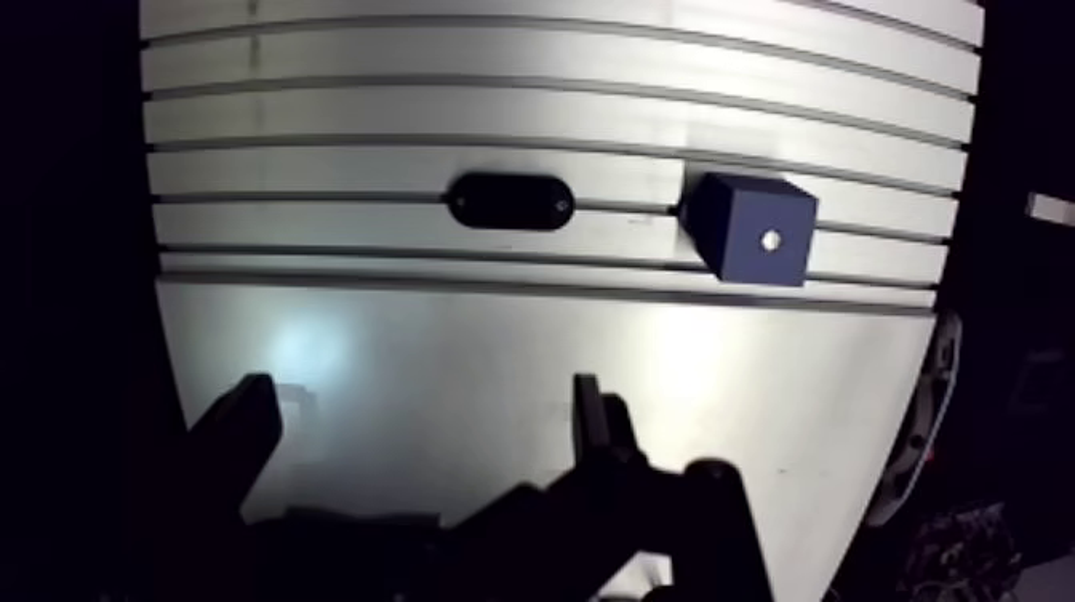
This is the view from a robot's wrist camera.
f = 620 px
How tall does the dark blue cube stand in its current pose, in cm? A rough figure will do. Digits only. 7
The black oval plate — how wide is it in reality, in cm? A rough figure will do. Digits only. 4
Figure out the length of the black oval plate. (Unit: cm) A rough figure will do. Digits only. 11
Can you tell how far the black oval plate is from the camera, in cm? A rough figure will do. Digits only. 49
